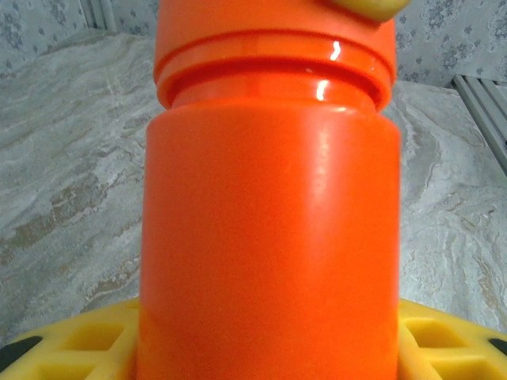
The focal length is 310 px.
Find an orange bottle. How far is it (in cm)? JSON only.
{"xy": [270, 260], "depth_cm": 4.5}
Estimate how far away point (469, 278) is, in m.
0.282
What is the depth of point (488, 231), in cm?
32.5
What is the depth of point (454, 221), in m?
0.330
